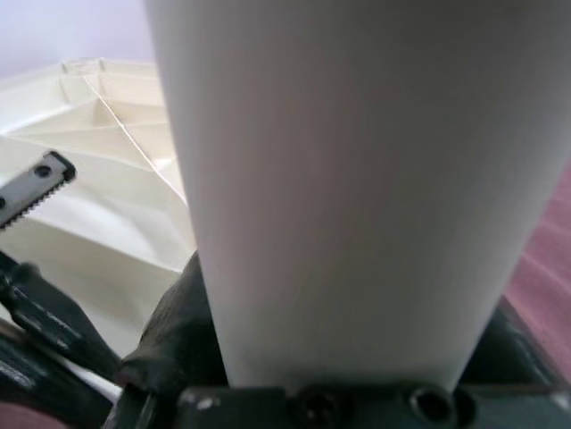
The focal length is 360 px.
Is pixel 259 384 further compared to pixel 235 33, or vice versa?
pixel 259 384

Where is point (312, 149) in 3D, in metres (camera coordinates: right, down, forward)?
(0.003, -0.008, 0.047)

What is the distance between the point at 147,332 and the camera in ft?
0.220

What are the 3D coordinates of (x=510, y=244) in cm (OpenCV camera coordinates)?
(3.6, 0.6, 5.8)

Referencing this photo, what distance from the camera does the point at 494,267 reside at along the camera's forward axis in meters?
0.059

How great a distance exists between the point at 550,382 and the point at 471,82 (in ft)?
0.183

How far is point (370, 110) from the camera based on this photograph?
45 mm

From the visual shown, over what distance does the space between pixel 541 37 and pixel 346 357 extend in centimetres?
5.6

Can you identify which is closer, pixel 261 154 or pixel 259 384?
pixel 261 154

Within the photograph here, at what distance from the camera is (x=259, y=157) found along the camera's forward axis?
0.050m

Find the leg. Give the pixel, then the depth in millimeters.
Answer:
[357, 179], 49 millimeters

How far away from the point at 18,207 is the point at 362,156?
0.154 metres

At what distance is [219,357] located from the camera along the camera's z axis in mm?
68

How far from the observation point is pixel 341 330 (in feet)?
0.204

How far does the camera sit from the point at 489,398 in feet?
0.182

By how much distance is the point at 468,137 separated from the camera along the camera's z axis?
4.6 centimetres
